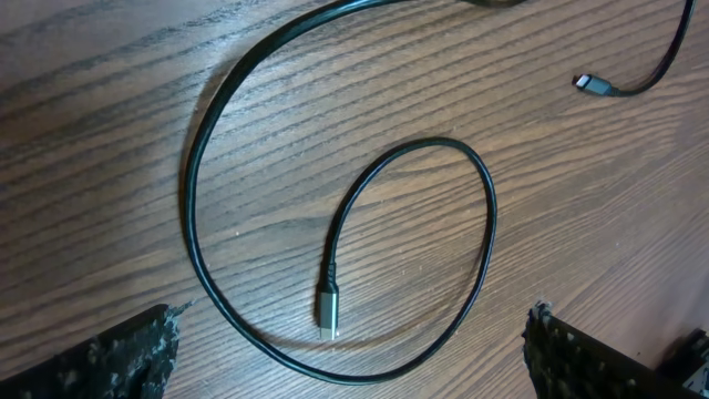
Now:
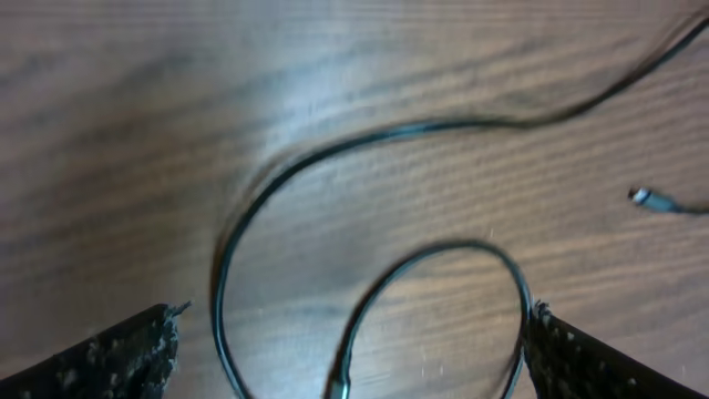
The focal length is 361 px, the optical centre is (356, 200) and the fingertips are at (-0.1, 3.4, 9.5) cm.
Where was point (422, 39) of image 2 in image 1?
out of view
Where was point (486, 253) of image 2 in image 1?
[452, 149]
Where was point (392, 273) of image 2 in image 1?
[366, 177]
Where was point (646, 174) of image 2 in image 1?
[586, 60]
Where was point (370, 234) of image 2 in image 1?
[338, 139]
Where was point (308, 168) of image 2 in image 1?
[265, 64]
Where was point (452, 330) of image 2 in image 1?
[426, 228]
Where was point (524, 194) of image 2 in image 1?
[481, 87]
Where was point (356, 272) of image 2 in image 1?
[329, 179]
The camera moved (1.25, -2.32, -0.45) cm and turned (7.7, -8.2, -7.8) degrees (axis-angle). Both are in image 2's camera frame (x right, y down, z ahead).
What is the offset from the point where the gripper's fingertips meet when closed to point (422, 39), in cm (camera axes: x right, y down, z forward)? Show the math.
In image 1: out of view, so can't triangulate
Depth by eye ≈ 17.8 cm
Right of the camera = (x - centre x) × depth / focal length = (422 - 356) × 17.8 / 361 = 3.3 cm
Down from the camera = (y - centre y) × depth / focal length = (39 - 200) × 17.8 / 361 = -7.9 cm
Offset = (right, down, depth) - fingertips = (3.3, -7.9, 17.8) - (-0.1, 3.4, 9.5) = (3.4, -11.3, 8.3) cm
Is that point where the fingertips would close? no
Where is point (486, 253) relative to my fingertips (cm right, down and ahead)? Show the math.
In image 1: (452, 149)
Lens distortion: small
Without the rotation = (452, 149) rotated by (-7.7, 8.2, 7.8) degrees = (512, 214)
Parallax in y = 214 - 253 = -39 px
Pixels from centre = 214 - 200 = 14 px
Depth = (focal length × move down - pixels from centre × move ahead) / parallax = (361 × (-2.32) - 14 × (-0.45)) / (-39) = (-837.52 - (-6.3)) / (-39) = -831.22 / (-39) = 21.3 cm
Right of the camera = (x - centre x) × depth / focal length = (486 - 356) × 21.3 / 361 = 7.7 cm
Down from the camera = (y - centre y) × depth / focal length = (253 - 200) × 21.3 / 361 = 3.1 cm
Offset = (right, down, depth) - fingertips = (7.7, 3.1, 21.3) - (-0.1, 3.4, 9.5) = (7.8, -0.3, 11.8) cm
Is that point where the fingertips would close? no
